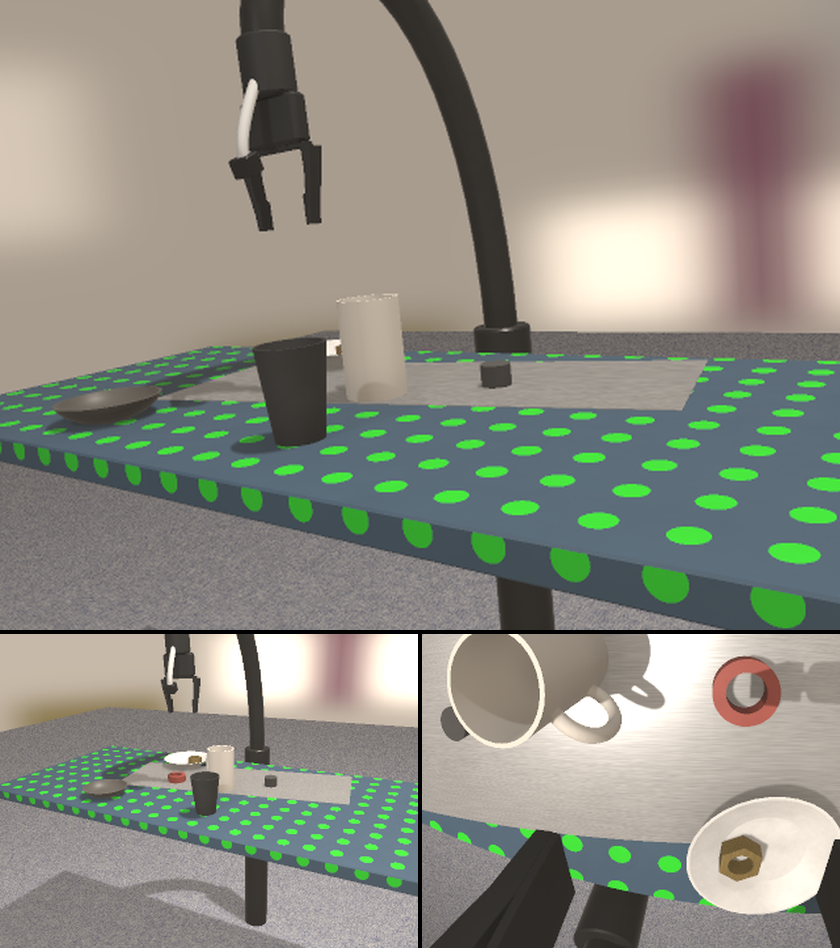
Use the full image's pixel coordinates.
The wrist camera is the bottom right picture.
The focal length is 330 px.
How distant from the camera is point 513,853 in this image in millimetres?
401

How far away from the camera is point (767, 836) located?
30.1 centimetres

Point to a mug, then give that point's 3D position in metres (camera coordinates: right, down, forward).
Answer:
(511, 686), at (-0.094, -0.075, 0.235)

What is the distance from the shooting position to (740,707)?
0.815ft

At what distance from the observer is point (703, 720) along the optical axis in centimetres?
26.3

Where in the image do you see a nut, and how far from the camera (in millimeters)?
(740, 866), 314 millimeters

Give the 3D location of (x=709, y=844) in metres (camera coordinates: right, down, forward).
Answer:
(0.074, 0.052, 0.310)

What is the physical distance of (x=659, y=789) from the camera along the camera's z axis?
0.30 metres

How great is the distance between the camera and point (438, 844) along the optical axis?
164.0 centimetres

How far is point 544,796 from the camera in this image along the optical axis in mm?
341

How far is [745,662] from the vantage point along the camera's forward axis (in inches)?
8.44

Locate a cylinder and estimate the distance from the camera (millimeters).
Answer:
(452,725), 297 millimeters

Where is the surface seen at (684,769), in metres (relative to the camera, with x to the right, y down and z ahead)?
(0.047, -0.019, 0.289)

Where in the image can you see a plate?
(784,846)
